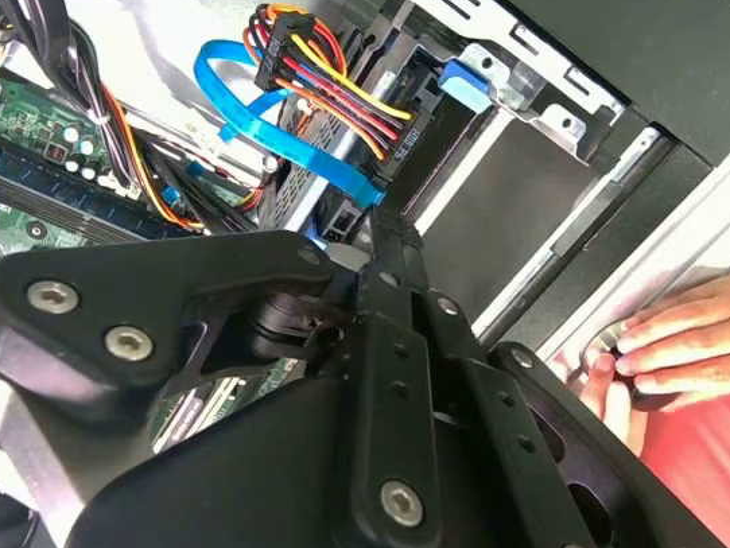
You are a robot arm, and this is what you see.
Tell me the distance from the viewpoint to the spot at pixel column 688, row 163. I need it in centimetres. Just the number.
17.5
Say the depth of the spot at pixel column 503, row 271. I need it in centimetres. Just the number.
21.7
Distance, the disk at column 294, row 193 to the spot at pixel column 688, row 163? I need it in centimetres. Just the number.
14.0
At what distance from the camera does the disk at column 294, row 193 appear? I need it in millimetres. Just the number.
214
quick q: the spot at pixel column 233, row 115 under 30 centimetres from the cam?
yes
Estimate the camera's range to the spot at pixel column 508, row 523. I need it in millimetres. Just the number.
75
